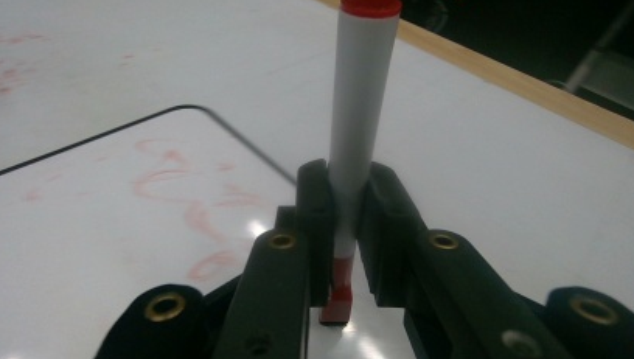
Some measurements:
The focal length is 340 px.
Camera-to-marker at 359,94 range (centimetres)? 7.3 centimetres
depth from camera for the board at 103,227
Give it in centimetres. 15.4 centimetres
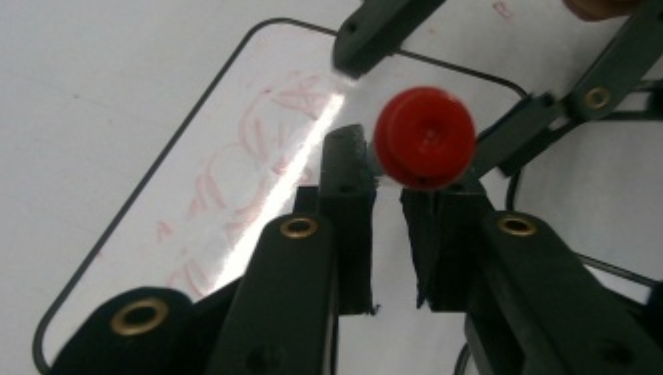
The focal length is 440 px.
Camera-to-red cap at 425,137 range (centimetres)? 7.6 centimetres
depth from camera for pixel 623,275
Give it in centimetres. 17.4 centimetres
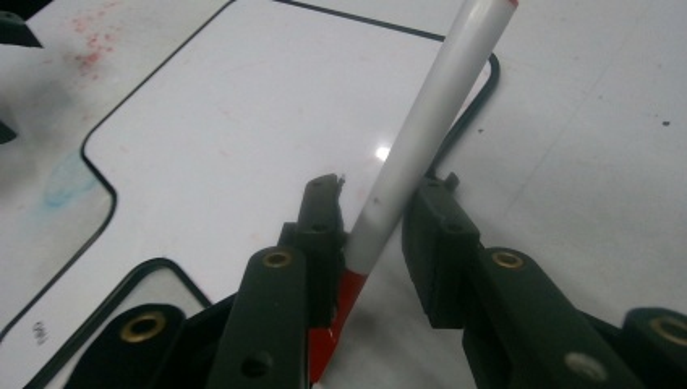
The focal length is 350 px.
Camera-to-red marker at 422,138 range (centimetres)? 8.2 centimetres
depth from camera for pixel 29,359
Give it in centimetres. 15.2 centimetres
